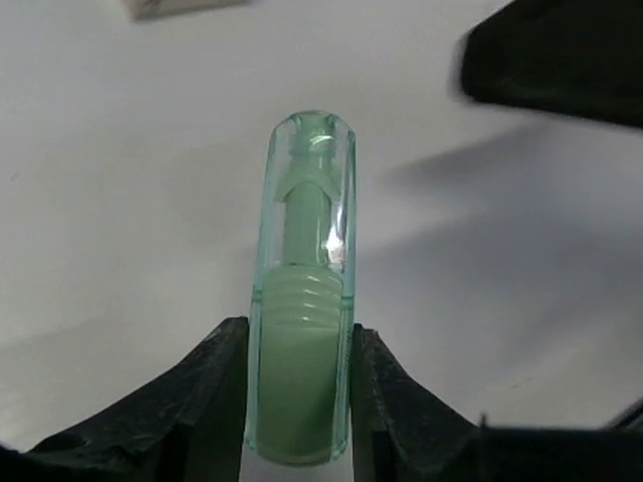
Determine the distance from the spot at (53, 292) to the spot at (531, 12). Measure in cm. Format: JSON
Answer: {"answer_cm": 14.6}
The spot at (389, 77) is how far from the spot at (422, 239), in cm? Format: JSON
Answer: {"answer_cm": 8.0}
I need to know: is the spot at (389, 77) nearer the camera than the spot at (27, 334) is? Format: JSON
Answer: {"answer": false}
